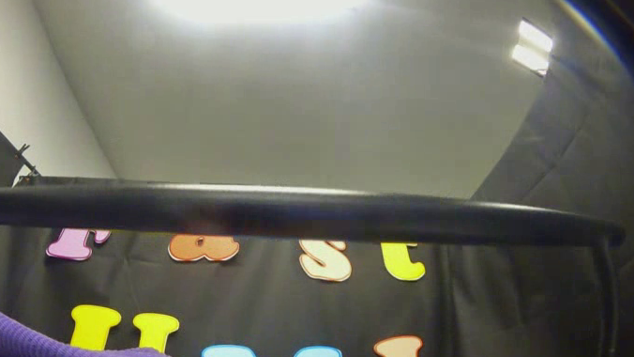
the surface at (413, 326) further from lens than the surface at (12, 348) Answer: Yes
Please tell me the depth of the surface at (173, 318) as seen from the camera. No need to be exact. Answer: 60 centimetres
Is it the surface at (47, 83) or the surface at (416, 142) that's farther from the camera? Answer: The surface at (416, 142)
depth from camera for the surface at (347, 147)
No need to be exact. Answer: 249 centimetres
